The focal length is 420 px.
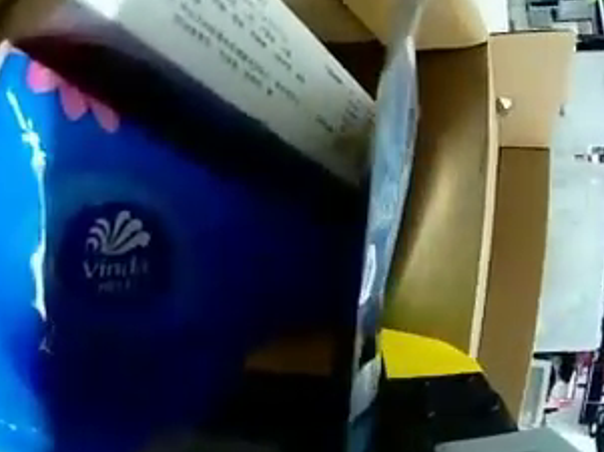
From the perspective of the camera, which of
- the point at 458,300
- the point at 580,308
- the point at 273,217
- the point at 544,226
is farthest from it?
the point at 580,308

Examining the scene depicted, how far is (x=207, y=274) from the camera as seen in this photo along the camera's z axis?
84 millimetres

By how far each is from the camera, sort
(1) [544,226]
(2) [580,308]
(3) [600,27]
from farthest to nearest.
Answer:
(3) [600,27]
(2) [580,308]
(1) [544,226]

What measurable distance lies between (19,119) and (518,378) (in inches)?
12.23

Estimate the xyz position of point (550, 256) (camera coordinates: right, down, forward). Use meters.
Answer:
(0.566, 0.093, 0.860)

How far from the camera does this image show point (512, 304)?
0.266 m

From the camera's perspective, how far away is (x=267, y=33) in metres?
0.079

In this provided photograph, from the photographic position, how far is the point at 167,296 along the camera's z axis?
0.076 meters

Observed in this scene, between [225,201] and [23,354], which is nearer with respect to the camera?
[23,354]

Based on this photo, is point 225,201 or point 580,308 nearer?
point 225,201

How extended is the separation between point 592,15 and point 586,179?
502.6cm

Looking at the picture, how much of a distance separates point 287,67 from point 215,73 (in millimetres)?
21

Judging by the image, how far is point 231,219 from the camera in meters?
0.089

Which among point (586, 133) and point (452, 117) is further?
point (586, 133)

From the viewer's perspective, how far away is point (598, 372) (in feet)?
8.019

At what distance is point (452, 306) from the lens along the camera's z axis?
0.139 m

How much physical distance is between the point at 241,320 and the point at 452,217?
3.37 inches

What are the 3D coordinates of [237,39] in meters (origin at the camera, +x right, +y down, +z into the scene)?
(-0.013, -0.034, 0.073)

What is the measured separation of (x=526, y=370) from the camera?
259 mm

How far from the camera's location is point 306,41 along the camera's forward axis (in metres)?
0.089

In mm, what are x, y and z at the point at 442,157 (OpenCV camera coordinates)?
(50, -24, 145)

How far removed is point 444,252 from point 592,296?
934mm

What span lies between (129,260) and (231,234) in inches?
1.00
